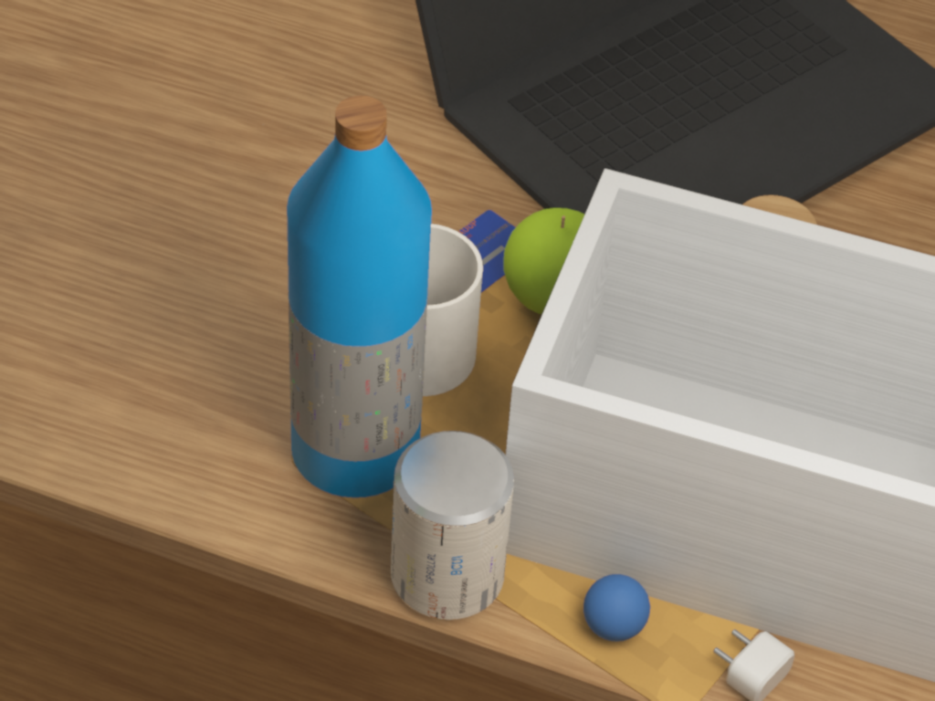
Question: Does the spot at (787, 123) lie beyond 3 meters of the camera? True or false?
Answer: false

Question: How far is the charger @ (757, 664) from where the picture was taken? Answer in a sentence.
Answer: From the look of it, the charger @ (757, 664) is 1.41 meters from the camera.

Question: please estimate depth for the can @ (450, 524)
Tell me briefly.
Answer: The depth of the can @ (450, 524) is 1.37 meters.

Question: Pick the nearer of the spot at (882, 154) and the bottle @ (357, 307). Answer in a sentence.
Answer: Looking at the spot at (882, 154) and the bottle @ (357, 307), what sits nearer the lens is the bottle @ (357, 307).

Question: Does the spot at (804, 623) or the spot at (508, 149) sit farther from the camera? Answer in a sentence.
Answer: Of the pair the spot at (804, 623) and the spot at (508, 149), the one farther out is the spot at (508, 149).

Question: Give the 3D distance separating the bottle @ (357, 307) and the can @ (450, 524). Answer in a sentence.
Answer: The real-world distance between the bottle @ (357, 307) and the can @ (450, 524) is approximately 0.14 meters.

